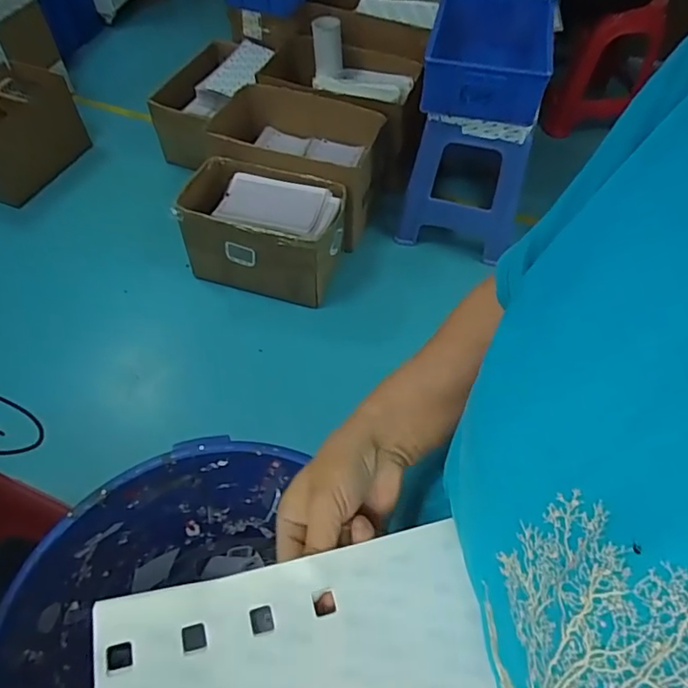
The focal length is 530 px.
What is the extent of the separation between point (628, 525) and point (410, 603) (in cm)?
16.4

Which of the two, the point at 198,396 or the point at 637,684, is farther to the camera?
the point at 198,396

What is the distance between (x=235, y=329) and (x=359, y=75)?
102.2 cm

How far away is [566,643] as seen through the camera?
216 mm

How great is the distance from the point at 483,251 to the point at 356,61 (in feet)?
2.798

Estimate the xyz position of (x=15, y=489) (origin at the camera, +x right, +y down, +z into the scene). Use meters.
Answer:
(-0.549, 0.242, 0.890)

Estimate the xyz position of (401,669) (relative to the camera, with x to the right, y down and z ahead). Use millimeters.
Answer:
(32, 181, 297)

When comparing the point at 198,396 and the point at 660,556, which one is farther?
the point at 198,396

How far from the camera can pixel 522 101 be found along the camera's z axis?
1.335 m

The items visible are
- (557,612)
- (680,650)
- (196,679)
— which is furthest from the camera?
(196,679)

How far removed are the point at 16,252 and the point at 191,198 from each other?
710 mm

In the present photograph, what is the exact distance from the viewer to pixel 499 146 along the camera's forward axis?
143.8 cm

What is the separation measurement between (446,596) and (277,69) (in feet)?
6.546

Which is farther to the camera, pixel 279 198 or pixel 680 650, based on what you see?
pixel 279 198

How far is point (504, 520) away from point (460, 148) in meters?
1.424

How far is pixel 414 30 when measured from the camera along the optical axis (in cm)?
187.4

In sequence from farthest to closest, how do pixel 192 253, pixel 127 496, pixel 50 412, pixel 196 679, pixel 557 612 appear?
pixel 192 253 → pixel 50 412 → pixel 127 496 → pixel 196 679 → pixel 557 612

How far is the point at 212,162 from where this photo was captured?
154.7 cm

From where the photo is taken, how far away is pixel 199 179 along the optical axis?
153.1 centimetres

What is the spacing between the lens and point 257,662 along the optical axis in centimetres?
28.8

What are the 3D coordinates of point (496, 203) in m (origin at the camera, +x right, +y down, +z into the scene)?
(0.448, -0.412, 1.563)

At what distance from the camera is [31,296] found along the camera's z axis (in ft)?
5.435

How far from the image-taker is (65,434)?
1404 mm
